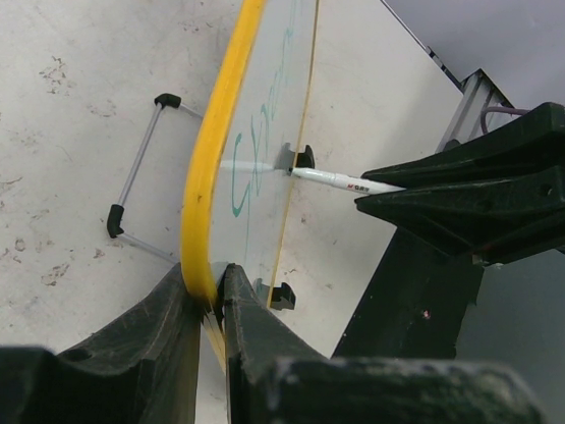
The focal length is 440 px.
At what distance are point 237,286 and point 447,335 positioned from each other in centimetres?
45.3

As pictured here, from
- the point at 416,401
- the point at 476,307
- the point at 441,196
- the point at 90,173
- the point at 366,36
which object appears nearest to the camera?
the point at 416,401

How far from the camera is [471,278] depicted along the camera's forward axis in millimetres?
574

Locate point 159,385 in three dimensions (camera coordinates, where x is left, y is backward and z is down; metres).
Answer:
(0.018, -0.062, 0.025)

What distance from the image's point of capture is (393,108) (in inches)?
24.49

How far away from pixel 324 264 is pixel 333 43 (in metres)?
0.313

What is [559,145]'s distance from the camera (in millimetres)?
264

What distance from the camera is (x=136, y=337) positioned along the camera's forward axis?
0.264 feet

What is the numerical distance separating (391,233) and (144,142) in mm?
296

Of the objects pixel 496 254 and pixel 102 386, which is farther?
pixel 496 254

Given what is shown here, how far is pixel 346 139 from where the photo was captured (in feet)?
1.771

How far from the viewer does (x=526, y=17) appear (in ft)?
2.355

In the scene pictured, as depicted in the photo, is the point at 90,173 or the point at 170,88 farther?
the point at 170,88

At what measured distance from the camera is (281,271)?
0.415 metres

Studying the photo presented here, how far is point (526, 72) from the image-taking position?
76.8 cm

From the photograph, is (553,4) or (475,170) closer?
(475,170)

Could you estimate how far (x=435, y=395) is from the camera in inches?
1.31

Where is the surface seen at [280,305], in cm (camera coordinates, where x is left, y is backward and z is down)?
(0.3, -38.1, 8.0)

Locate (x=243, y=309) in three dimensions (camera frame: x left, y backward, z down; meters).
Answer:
(0.009, -0.099, 0.022)

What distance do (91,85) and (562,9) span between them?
0.676m

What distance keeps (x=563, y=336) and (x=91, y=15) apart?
71.2 centimetres

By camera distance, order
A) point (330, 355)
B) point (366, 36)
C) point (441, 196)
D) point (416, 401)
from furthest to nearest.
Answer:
point (366, 36)
point (330, 355)
point (441, 196)
point (416, 401)

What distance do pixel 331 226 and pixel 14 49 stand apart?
33.8cm
